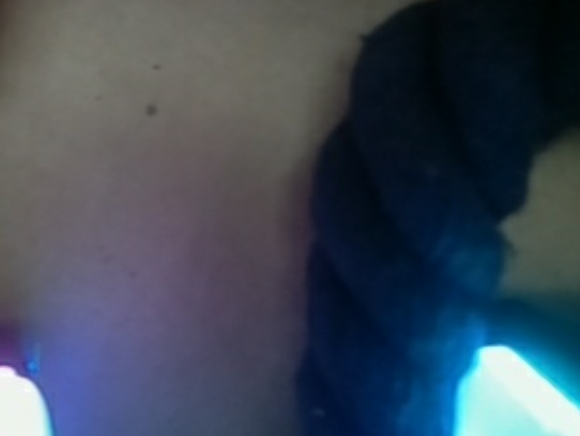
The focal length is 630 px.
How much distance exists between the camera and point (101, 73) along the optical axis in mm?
99

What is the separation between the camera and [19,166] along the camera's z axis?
0.327 feet

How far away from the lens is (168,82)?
101mm

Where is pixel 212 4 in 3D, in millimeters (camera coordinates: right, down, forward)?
(-12, -35, 100)

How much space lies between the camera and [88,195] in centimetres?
10.1

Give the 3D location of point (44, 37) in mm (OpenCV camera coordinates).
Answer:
(-40, -29, 98)

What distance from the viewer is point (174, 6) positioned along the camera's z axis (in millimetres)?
99

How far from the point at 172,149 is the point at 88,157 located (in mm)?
14

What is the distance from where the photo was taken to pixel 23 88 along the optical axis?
0.323 ft

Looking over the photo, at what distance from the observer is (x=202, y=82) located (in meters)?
0.101

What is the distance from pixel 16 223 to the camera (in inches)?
3.96
